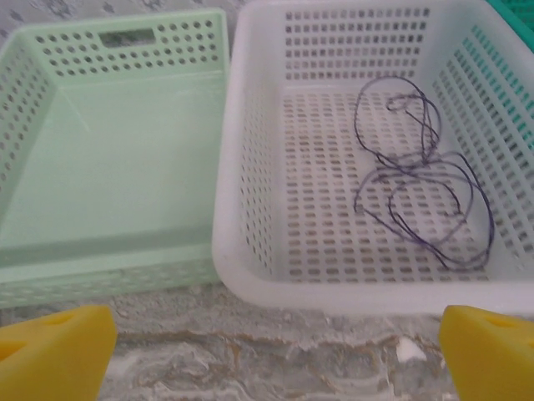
Q: With the light green basket near (112,104) as the goal, is the required motion of the white basket near (294,246) to the left or to the right in the image? Answer in JSON.
A: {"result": "left"}
Q: For reaching the light green basket near (112,104), does the white basket near (294,246) go up or down in the picture? Answer in JSON.
A: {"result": "up"}
